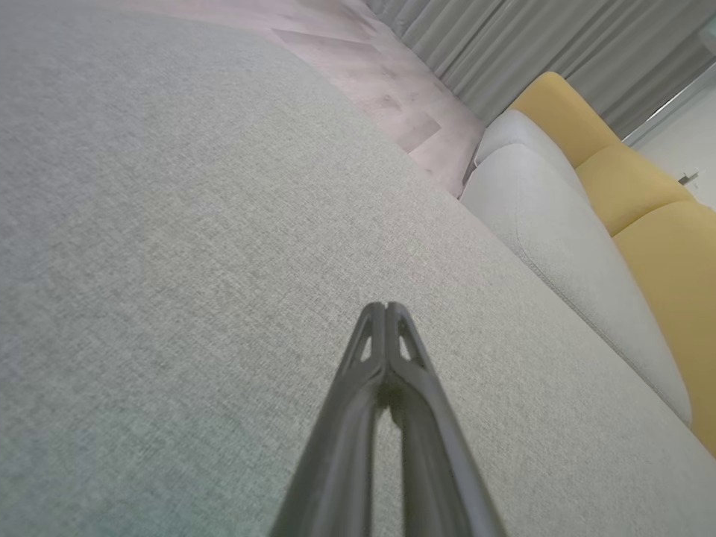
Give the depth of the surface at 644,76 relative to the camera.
2800 mm

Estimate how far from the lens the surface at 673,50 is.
2656 mm

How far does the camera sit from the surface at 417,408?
69 mm

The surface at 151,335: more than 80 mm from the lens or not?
yes

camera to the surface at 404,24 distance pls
3243 mm

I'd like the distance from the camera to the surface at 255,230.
190 mm

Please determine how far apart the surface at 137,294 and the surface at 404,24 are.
3807 mm

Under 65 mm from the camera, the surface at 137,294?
no

